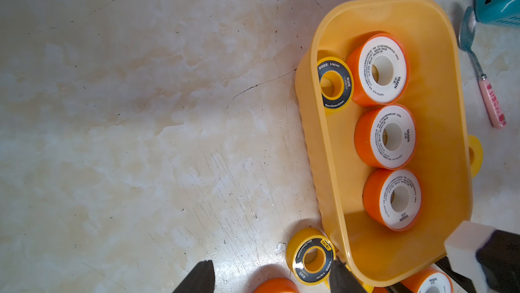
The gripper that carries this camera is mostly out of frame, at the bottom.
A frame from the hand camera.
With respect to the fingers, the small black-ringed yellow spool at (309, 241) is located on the right.
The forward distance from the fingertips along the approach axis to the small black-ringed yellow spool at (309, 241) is 96 mm.
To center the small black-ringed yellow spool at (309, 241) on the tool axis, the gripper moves 47 mm right and 83 mm down.
